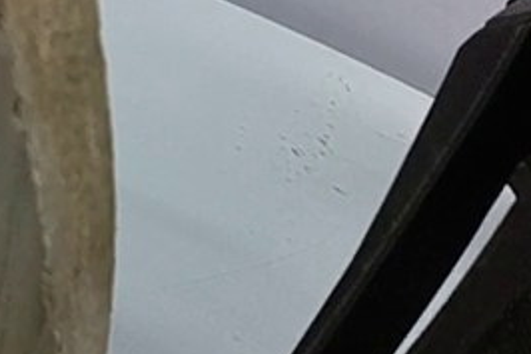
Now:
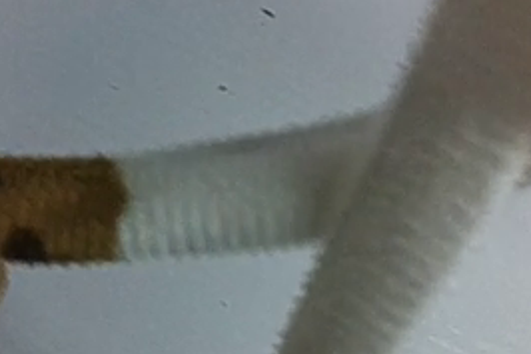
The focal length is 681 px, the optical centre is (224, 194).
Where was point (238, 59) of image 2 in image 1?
out of view
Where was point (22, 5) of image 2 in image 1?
out of view
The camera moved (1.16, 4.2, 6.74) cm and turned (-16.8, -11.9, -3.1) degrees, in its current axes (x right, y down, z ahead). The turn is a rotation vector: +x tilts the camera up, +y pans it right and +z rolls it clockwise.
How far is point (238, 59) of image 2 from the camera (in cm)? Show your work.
Same point in image 1: out of view, so can't triangulate
Depth ~ 17.2 cm
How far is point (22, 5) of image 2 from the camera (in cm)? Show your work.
Same point in image 1: out of view, so can't triangulate
Depth ~ 16.9 cm
